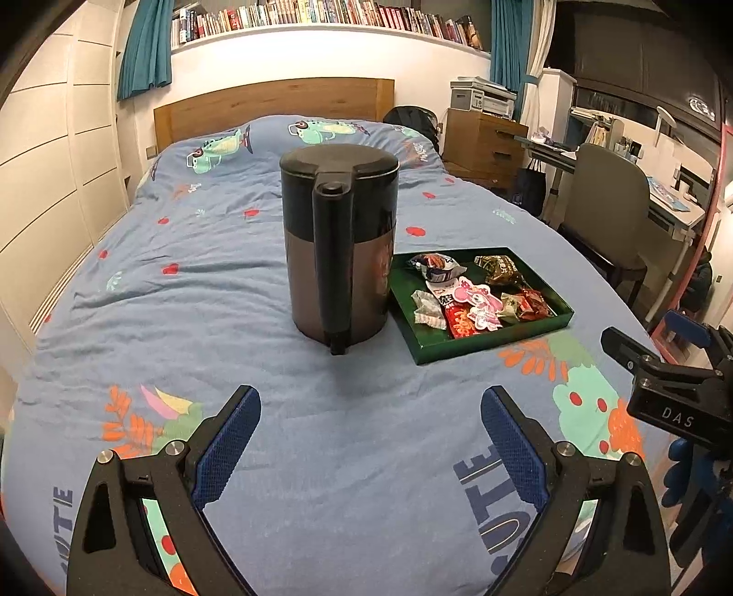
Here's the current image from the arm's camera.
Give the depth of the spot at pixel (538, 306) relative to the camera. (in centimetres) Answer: The depth is 42.1 centimetres.
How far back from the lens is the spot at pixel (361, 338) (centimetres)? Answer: Close to 37.1 centimetres.
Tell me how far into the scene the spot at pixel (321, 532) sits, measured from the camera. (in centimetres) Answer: 19.2 centimetres or so.
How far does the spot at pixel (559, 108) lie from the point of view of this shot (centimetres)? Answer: Maybe 129.5 centimetres.
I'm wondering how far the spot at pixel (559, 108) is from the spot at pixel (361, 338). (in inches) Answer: About 89.3 inches.
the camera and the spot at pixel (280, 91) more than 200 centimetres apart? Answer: no
